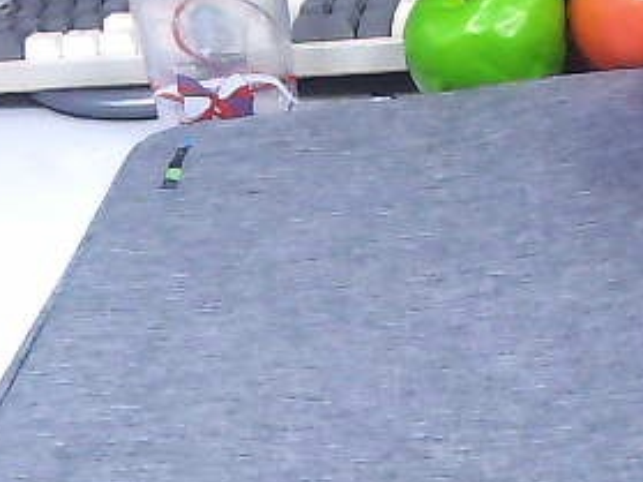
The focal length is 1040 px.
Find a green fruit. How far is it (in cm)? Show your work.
Position in the image: (487, 21)
Edge pixels: (404, 31), (563, 8)
Apparent size = sqrt((563 - 404)^2 + (31 - 8)^2) = 161 px
Actual size: about 8.0 cm
Distance from the camera = focal length * actual size / apparent size = 1040 * 8.0 / 161 = 51.7 cm
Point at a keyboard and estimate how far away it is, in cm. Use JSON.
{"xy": [58, 21], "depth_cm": 65.8}
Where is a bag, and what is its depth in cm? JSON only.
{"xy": [448, 434], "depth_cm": 32.0}
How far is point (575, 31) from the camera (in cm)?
52.0
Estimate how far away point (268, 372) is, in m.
0.36
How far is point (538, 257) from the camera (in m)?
0.39
